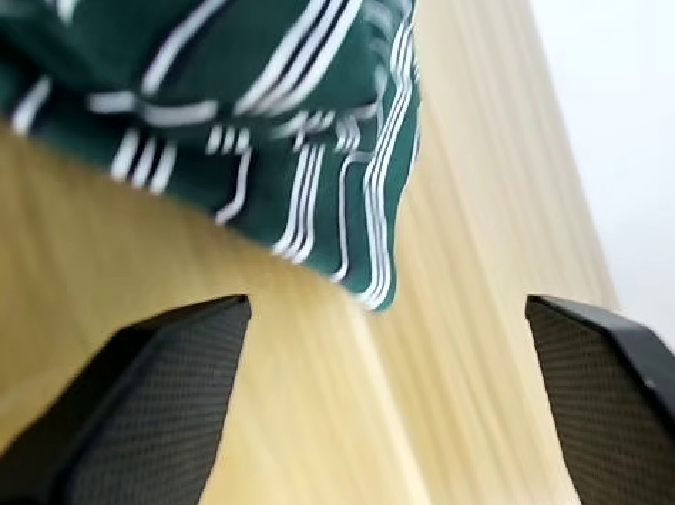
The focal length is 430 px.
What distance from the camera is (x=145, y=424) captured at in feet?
0.201

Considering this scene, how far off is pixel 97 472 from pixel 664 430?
0.073m

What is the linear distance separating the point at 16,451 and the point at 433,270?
22.0 centimetres

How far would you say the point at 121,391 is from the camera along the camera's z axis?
0.191ft

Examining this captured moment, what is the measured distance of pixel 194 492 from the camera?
7.4 centimetres

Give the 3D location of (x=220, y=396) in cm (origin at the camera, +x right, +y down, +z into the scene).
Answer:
(-2.4, 2.9, 8.6)

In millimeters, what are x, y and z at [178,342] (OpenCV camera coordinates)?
(-26, 15, 70)

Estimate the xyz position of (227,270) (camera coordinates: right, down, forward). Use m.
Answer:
(-0.035, 0.006, 0.137)

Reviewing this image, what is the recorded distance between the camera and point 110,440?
0.055 metres

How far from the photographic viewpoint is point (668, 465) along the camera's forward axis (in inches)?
2.12

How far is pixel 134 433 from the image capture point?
0.059m

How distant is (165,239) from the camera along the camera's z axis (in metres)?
0.123

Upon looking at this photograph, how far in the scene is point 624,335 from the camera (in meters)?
0.068

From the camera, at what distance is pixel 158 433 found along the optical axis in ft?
0.210
